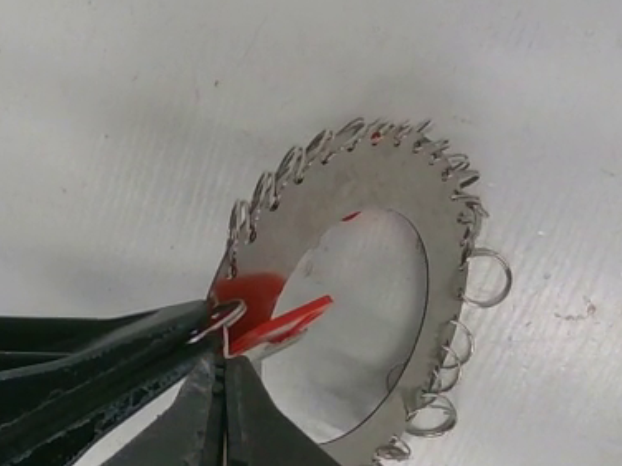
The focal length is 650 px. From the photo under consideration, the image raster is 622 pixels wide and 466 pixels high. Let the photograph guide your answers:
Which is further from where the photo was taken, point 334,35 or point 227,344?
point 334,35

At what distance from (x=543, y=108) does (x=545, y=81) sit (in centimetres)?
1.0

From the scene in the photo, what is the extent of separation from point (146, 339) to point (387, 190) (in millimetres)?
124

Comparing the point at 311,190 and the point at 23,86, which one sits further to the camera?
the point at 23,86

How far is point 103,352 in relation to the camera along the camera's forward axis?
5.61 inches

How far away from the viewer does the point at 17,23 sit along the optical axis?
0.30 meters

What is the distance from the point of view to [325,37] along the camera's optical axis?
284 millimetres

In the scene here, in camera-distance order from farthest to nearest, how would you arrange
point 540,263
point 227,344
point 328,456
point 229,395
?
point 540,263, point 227,344, point 229,395, point 328,456

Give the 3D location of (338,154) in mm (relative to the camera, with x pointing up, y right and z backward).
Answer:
(25, 8, -212)

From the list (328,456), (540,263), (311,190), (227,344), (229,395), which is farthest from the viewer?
(540,263)

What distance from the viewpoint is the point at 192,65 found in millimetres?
292

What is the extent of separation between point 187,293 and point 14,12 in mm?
159

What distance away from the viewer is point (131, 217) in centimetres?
29.6

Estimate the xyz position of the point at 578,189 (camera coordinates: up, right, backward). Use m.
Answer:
(0.016, 0.105, -0.271)

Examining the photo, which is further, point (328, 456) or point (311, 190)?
point (311, 190)

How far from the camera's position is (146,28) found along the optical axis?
295 millimetres

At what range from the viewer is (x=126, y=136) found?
0.30m

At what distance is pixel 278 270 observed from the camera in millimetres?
189

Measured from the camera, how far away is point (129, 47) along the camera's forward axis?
29.5cm

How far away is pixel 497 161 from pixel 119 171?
0.542ft

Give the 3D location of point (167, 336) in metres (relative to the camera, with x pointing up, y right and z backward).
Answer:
(-0.025, -0.035, -0.152)

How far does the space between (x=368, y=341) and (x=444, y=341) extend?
0.104ft

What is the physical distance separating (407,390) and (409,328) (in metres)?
0.03
